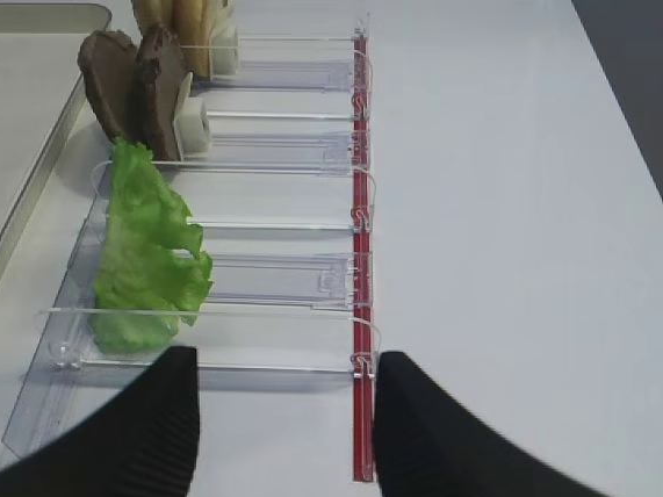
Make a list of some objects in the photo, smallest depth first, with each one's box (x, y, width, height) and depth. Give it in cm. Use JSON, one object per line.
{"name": "green lettuce leaf", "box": [89, 138, 123, 215], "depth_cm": 29.1}
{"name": "bread slice", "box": [137, 26, 51, 134], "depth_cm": 35.7}
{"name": "bread slice", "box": [78, 30, 66, 112], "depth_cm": 36.5}
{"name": "bread slice", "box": [172, 0, 40, 78], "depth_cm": 40.9}

